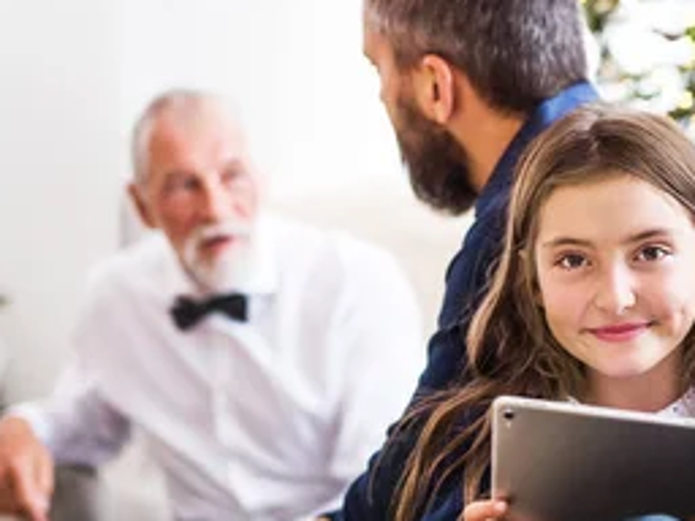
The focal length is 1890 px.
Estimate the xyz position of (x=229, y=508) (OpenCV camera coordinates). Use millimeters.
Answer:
(-114, 241, 1835)

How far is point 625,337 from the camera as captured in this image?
868mm

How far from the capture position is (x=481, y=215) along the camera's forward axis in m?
0.98

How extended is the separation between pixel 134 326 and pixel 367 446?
416mm

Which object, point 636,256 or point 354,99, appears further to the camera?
point 354,99

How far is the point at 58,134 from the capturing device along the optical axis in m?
2.63

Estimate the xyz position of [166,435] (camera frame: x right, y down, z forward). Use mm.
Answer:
(-181, 176, 1904)

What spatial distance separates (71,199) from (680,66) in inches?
45.0

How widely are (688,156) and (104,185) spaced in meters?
1.79

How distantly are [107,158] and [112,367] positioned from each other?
72cm

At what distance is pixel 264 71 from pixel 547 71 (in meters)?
1.40

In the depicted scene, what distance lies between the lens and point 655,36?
1.75 m

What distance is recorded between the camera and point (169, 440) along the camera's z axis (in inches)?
74.8

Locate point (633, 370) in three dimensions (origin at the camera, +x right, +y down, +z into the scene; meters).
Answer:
(0.13, 0.05, 0.88)

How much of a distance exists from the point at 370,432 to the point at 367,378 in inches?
2.3

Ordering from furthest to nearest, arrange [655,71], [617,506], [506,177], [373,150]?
[373,150] > [655,71] > [506,177] > [617,506]

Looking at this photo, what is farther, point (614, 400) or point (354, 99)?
point (354, 99)

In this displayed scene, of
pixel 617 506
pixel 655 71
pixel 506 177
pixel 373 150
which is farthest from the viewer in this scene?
pixel 373 150

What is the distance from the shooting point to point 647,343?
87cm

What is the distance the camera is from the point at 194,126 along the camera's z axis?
6.36 feet

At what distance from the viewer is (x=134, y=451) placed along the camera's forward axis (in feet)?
7.08

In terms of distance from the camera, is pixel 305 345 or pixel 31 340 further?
pixel 31 340

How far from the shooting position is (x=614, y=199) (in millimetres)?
882
